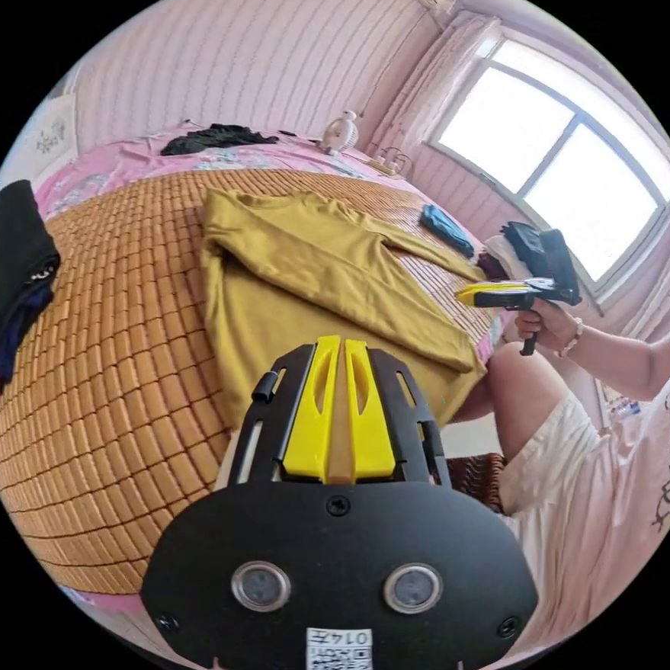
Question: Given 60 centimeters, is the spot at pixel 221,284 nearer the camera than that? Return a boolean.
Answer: True

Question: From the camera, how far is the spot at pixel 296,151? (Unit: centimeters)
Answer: The distance from the camera to the spot at pixel 296,151 is 98.4 centimeters.

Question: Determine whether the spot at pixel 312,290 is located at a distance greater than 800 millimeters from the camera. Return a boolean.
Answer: False

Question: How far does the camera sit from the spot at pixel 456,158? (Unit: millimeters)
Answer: The spot at pixel 456,158 sits 1562 millimeters from the camera.

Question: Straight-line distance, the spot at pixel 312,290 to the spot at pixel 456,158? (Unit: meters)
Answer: distance from the spot at pixel 312,290 to the spot at pixel 456,158 is roughly 2.519 meters

